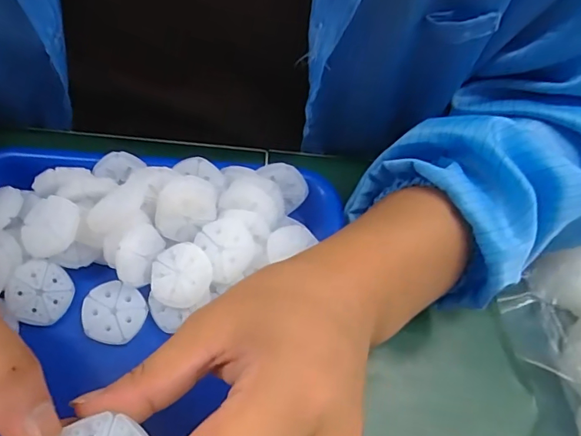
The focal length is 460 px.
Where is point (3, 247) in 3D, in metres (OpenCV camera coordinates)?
(-0.171, 0.017, 0.248)

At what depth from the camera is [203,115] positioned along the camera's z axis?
0.363 meters

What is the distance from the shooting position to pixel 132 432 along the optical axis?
155 millimetres

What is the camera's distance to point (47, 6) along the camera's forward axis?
24.4cm

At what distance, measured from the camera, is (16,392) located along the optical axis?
137 millimetres

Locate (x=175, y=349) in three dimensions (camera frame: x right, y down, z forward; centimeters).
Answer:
(-4.6, 5.2, 17.5)

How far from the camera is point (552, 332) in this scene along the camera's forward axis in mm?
299

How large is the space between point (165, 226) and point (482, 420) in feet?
0.704

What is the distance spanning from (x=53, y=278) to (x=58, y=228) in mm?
32

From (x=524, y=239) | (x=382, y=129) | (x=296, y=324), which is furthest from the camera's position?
(x=382, y=129)

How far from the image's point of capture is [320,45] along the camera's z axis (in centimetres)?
26.6

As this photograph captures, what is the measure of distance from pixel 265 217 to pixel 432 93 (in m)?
0.130

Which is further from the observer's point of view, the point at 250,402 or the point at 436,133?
the point at 436,133

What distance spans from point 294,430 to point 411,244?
0.124 meters

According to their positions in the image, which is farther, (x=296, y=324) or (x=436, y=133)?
(x=436, y=133)

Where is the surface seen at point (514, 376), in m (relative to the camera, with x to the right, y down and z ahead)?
(0.129, 0.095, 0.299)

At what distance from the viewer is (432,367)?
0.298 m

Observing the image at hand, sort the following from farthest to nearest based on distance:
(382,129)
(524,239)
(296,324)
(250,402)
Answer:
(382,129), (524,239), (296,324), (250,402)

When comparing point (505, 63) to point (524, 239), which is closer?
point (524, 239)

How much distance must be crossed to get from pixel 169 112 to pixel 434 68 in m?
0.188

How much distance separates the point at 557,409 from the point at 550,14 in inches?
8.25

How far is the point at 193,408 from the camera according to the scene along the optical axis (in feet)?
0.566

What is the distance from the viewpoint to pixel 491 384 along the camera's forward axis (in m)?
0.294
